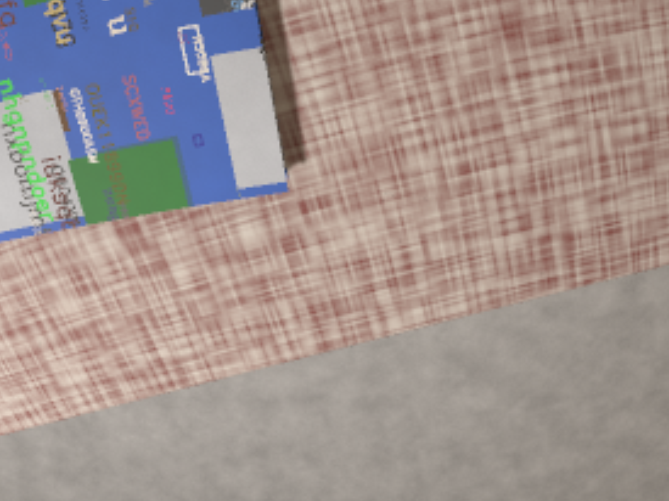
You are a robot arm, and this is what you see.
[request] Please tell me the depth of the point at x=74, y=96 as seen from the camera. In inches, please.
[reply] 12.3
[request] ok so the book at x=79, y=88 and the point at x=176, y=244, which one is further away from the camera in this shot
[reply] point at x=176, y=244
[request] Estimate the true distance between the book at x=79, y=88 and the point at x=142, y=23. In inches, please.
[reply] 1.6
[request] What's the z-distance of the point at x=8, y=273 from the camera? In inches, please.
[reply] 14.4
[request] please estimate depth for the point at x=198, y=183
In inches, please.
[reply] 13.1
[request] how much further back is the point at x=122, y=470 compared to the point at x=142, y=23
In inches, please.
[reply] 42.3
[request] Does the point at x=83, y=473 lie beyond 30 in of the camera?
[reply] Yes.
